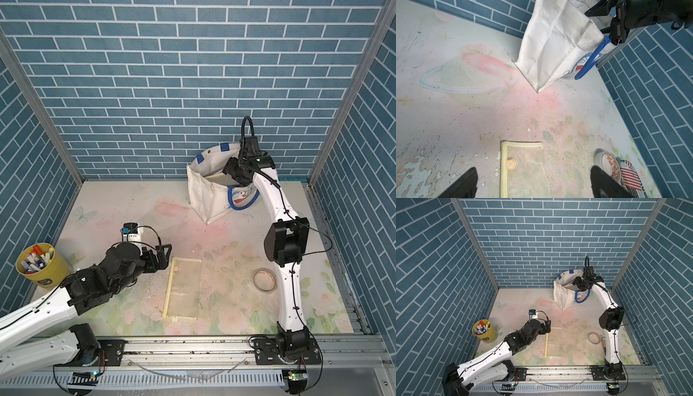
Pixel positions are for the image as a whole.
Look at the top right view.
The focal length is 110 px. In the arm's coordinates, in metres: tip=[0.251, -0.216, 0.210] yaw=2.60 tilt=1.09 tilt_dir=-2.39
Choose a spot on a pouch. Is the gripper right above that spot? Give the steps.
Pouch: pixel (524, 170)
Spot straight below the gripper: (490, 175)
Error right in the image ≈ 0.079 m
Error up in the image ≈ 0.009 m
Image right, in the arm's axes = (cos(yaw), sin(yaw)) = (cos(2.60), sin(2.60)) = (-0.857, 0.516)
Image up, in the arm's axes = (-sin(yaw), cos(yaw)) = (-0.516, -0.857)
Move = error right × image right + error up × image up = 0.079 × (-0.857, 0.516) + 0.009 × (-0.516, -0.857) = (-0.072, 0.033) m
New position = tip + move = (0.251, -0.216) + (-0.072, 0.033) = (0.179, -0.183) m
Distance to move = √((-0.072)² + 0.033²) = 0.079 m
Lined up (within 0.02 m)? 0.079 ≥ 0.02, so no
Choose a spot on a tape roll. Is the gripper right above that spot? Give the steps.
Tape roll: pixel (597, 158)
Spot straight below the gripper: (490, 175)
Error right in the image ≈ 0.338 m
Error up in the image ≈ 0.047 m
Image right, in the arm's axes = (cos(yaw), sin(yaw)) = (cos(2.60), sin(2.60)) = (-0.857, 0.516)
Image up, in the arm's axes = (-sin(yaw), cos(yaw)) = (-0.516, -0.857)
Move = error right × image right + error up × image up = 0.338 × (-0.857, 0.516) + 0.047 × (-0.516, -0.857) = (-0.314, 0.134) m
New position = tip + move = (0.251, -0.216) + (-0.314, 0.134) = (-0.063, -0.082) m
Distance to move = √((-0.314)² + 0.134²) = 0.341 m
Lined up (within 0.02 m)? 0.341 ≥ 0.02, so no
